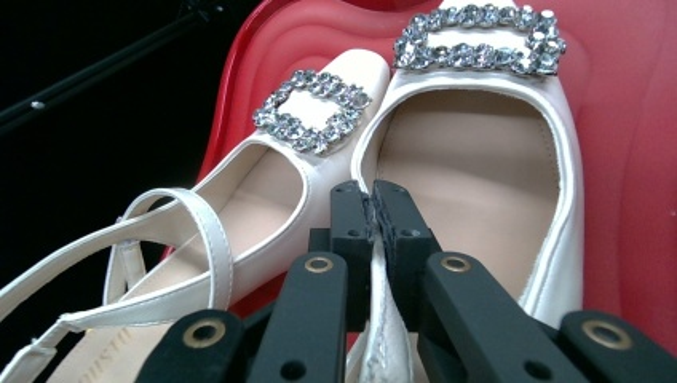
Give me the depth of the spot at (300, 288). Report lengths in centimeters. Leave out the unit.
6
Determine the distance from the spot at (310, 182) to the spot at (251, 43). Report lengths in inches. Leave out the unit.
7
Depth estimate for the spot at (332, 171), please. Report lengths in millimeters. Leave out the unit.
152
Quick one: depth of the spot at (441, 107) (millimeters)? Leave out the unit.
166
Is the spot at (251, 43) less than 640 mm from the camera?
yes
